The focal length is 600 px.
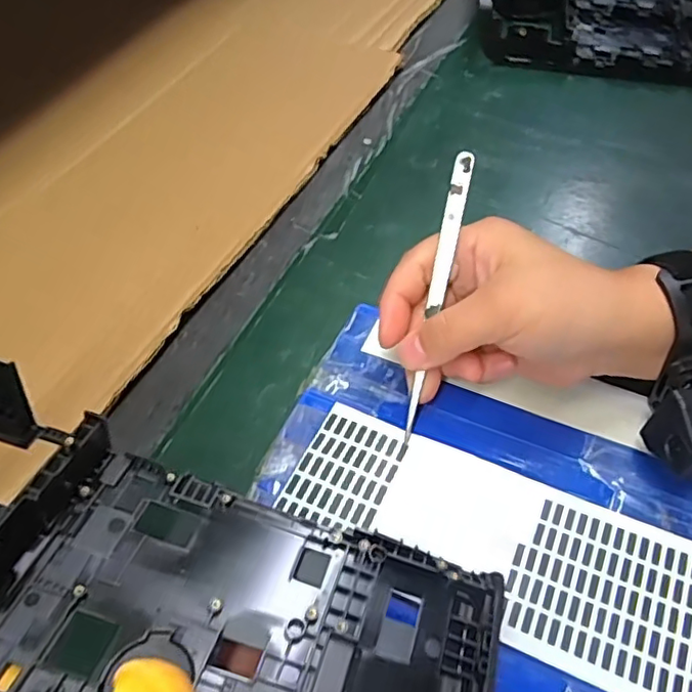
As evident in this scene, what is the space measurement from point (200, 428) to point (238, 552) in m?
0.109

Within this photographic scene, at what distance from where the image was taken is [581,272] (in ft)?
0.801

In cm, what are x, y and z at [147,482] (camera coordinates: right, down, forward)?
(-6.3, 4.4, 21.7)

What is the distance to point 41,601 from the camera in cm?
18.9

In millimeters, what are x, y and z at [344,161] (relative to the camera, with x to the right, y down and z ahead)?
(2, -124, 399)

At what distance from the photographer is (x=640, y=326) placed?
0.238 meters

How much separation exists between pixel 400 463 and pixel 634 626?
113 millimetres

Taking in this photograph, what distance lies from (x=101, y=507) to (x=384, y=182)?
0.855 ft

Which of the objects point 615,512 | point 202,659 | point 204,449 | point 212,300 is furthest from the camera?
point 212,300

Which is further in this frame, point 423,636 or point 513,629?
point 513,629

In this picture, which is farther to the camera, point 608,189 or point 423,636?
point 608,189

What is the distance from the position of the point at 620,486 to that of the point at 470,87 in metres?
0.321

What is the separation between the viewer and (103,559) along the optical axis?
198 millimetres

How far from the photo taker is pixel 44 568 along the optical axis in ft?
0.640

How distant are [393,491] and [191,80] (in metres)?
0.349

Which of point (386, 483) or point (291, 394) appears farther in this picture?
point (291, 394)

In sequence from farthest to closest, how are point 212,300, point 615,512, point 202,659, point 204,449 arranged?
point 212,300 → point 204,449 → point 615,512 → point 202,659

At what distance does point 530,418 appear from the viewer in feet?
0.928

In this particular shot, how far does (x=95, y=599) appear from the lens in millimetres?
191

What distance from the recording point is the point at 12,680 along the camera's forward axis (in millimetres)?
176

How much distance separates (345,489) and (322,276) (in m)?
0.131

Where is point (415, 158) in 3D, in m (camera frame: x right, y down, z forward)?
(0.050, -0.129, 0.400)

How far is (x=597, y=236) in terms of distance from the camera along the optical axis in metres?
0.349
